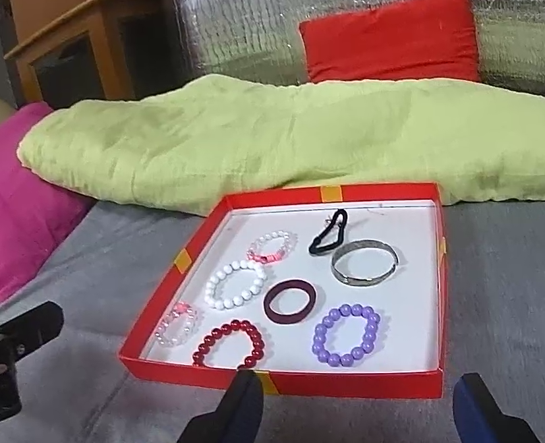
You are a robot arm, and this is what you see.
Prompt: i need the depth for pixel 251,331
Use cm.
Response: 32.9

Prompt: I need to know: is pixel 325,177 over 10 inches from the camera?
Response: Yes

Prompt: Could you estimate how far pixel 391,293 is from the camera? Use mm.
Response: 330

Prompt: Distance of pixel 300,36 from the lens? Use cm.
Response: 98.6

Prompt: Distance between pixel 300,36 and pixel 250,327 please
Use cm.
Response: 87.1

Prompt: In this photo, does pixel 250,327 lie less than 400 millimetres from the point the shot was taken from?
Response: Yes

